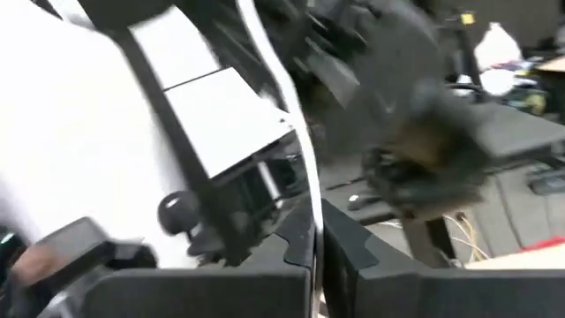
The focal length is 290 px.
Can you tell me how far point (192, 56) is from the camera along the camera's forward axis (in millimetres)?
2989

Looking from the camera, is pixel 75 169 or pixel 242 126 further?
pixel 242 126

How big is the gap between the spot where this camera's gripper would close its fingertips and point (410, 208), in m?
0.153

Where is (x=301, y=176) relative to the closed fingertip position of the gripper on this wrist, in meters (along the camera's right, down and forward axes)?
(0.163, 0.193, 3.556)

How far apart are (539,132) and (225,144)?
95.87 inches

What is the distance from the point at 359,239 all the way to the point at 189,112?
2768 millimetres

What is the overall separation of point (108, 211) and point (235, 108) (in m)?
1.493

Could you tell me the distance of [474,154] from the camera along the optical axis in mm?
185

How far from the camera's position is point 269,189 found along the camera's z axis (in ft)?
10.948

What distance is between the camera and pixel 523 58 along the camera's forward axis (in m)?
2.434

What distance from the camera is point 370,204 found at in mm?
933

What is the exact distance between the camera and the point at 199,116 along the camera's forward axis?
269.1 cm

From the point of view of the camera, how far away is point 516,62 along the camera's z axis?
239.0 centimetres

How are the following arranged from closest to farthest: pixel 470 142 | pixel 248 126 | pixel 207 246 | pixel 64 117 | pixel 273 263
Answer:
pixel 273 263
pixel 470 142
pixel 207 246
pixel 64 117
pixel 248 126

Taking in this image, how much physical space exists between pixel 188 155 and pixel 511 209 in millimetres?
2311

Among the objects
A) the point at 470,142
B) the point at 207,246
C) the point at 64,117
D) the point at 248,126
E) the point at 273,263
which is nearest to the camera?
the point at 273,263

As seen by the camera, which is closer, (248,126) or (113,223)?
(113,223)

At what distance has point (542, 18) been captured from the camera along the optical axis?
262.5 centimetres

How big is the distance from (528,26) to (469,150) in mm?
3503

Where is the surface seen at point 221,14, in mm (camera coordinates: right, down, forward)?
(-34, -73, 143)

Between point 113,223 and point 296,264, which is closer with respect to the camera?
point 296,264

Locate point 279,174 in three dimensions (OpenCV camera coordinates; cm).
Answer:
(-10.4, 18.0, 348.9)

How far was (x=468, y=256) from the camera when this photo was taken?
1.796 meters

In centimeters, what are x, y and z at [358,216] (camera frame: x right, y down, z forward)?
(22.7, 18.3, 91.1)

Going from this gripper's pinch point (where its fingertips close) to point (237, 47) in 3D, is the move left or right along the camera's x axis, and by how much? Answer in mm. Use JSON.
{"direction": "left", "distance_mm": 36}

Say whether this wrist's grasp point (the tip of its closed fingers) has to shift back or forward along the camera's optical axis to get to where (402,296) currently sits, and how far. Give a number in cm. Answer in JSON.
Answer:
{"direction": "back", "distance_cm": 6.8}

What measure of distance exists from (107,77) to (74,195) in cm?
109.6
